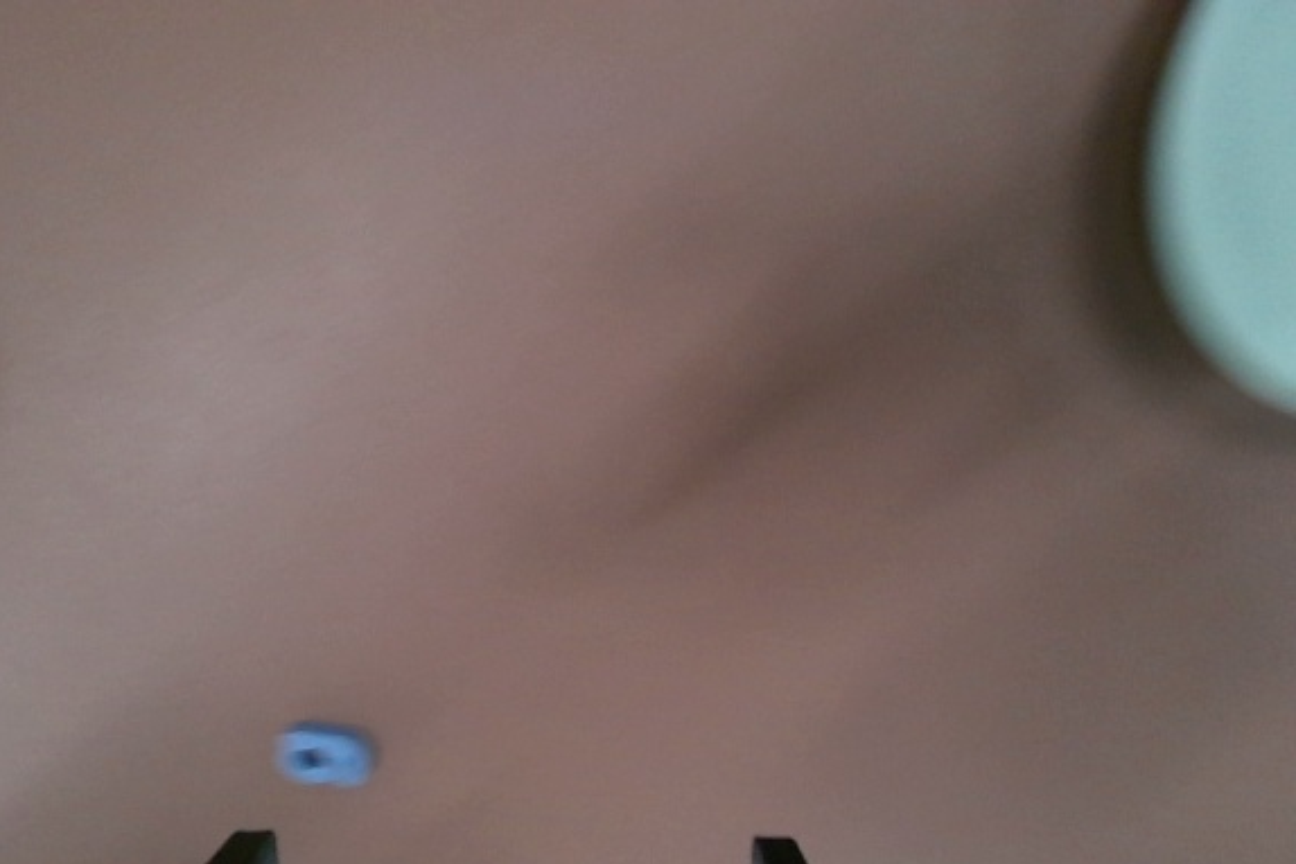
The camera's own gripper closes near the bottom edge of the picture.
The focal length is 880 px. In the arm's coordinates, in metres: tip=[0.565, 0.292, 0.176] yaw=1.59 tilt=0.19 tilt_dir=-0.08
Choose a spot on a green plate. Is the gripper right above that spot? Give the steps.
Green plate: at (1240, 204)
Where the gripper would land: (553, 558)
Gap right in the image: about 0.230 m
Gap up in the image: about 0.125 m
Image right, in the arm's axes = (cos(yaw), sin(yaw)) = (cos(1.59), sin(1.59)) = (-0.019, 1.000)
Image up, in the arm's axes = (-sin(yaw), cos(yaw)) = (-1.000, -0.019)
Move = gap right * image right + gap up * image up = 0.230 * (-0.019, 1.000) + 0.125 * (-1.000, -0.019) = (-0.129, 0.228) m
New position = tip + move = (0.565, 0.292) + (-0.129, 0.228) = (0.436, 0.520) m
Distance to move = sqrt((-0.129)^2 + 0.228^2) = 0.262 m
Lined up (within 0.02 m)? 0.262 >= 0.02, so no
